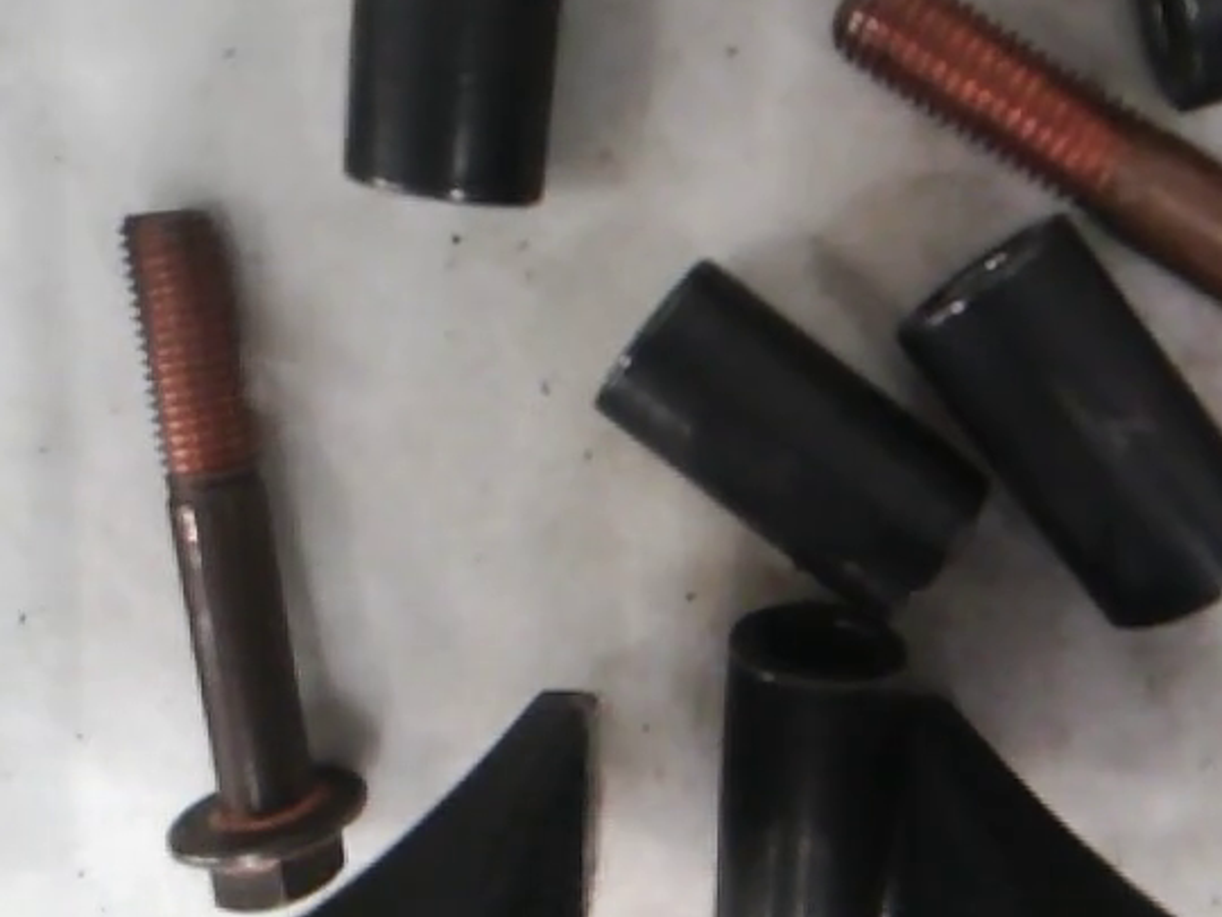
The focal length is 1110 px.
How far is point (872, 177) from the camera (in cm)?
10.6
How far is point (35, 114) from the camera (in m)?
0.118
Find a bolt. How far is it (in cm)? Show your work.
Location: (229, 571)
Opposite edges: (223, 239), (274, 907)
Span in the image = √((274 − 223)² + (907 − 239)²) = 670 px
Actual span ≈ 7.2 cm
Distance = focal length × actual span ÷ span in the image = 1110 × 7.2 ÷ 670 = 11.9 cm
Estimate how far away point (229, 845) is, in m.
0.120
